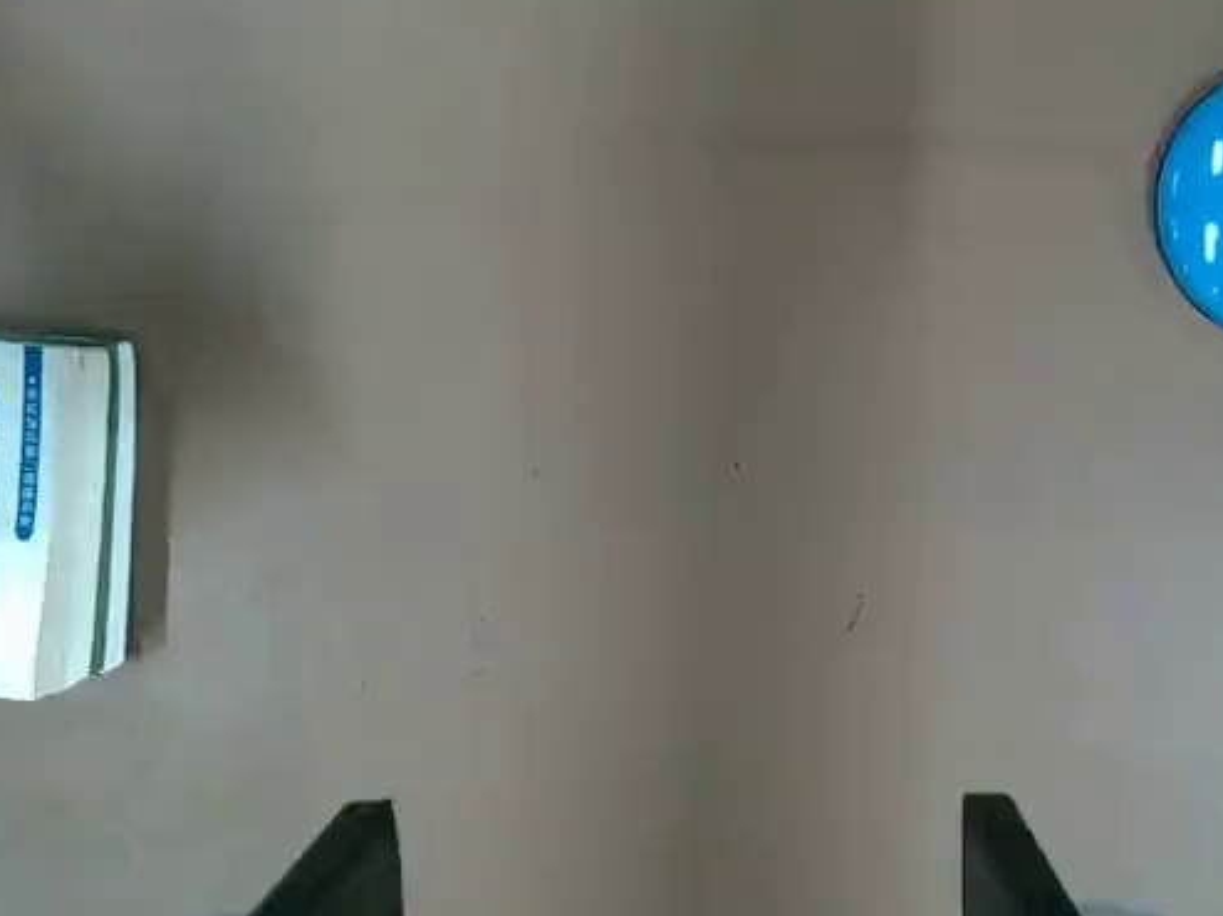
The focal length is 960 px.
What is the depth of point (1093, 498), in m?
0.490
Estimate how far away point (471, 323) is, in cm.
48.7
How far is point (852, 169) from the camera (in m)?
0.479
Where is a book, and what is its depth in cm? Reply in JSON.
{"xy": [40, 407], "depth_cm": 44.3}
